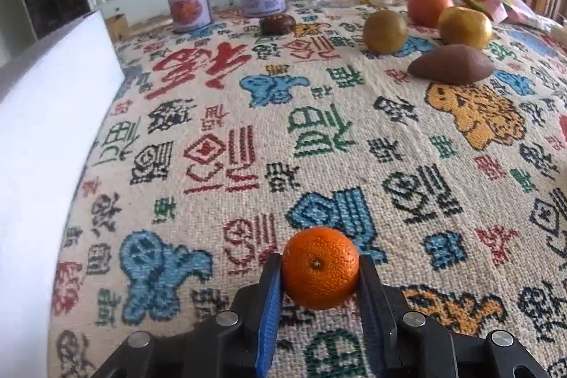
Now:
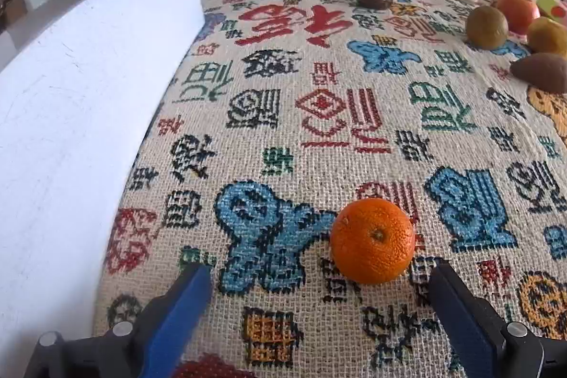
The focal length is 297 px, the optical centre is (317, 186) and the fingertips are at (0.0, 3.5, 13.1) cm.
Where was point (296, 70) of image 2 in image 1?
[190, 119]
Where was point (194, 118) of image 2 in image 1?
[108, 178]
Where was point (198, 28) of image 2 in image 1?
[117, 86]
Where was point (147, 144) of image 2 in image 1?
[75, 206]
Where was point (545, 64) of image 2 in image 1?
[442, 58]
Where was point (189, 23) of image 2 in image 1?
[103, 87]
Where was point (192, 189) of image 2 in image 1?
[105, 242]
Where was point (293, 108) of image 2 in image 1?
[181, 158]
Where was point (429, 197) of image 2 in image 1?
[290, 225]
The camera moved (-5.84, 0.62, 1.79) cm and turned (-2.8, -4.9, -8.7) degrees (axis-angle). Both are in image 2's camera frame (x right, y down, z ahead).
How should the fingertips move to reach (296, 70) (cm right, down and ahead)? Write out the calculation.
Match in image 1: (190, 119)
Lens distortion: too large to triangulate
Estimated depth ≈ 20.7 cm
Right of the camera ≈ -1.5 cm
Down from the camera ≈ -8.6 cm
Offset = (right, down, depth) - fingertips = (-1.5, -8.6, 20.7) - (0.0, 3.5, 13.1) = (-1.5, -12.1, 7.6) cm
If I closed now, would that point be between the fingertips? no
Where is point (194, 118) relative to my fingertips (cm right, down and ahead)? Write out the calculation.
Match in image 1: (108, 178)
Lens distortion: too large to triangulate
Estimated depth ≈ 17.6 cm
Right of the camera ≈ -7.9 cm
Down from the camera ≈ -4.4 cm
Offset = (right, down, depth) - fingertips = (-7.9, -4.4, 17.6) - (0.0, 3.5, 13.1) = (-7.9, -7.9, 4.5) cm
If I closed now, would that point be between the fingertips? no
